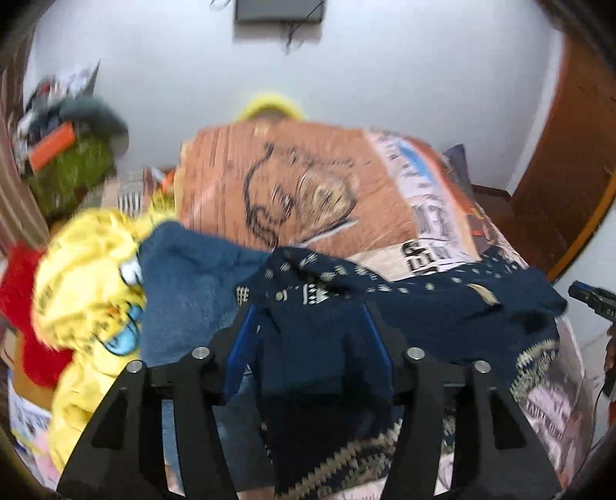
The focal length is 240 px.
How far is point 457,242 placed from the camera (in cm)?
40.3

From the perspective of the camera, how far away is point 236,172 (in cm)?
36.8

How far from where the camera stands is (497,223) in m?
1.371

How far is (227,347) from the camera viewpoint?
77 mm

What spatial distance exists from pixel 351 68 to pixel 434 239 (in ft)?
3.518

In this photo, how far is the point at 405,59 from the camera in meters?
0.891

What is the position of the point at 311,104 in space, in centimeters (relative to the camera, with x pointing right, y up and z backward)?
(1.2, 75.3, -108.7)

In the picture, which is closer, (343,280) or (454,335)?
(454,335)

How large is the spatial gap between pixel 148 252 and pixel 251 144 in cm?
30.2

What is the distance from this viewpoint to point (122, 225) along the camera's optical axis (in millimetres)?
356

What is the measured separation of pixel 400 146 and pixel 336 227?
1.038 feet

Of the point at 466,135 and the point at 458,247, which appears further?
the point at 466,135

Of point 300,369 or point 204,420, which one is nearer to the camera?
point 204,420

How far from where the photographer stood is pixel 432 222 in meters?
0.388

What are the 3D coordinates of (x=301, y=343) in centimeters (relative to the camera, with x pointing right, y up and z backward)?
(-0.5, -5.9, -13.7)

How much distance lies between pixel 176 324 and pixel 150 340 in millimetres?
33

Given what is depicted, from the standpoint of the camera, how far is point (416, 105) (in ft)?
3.635

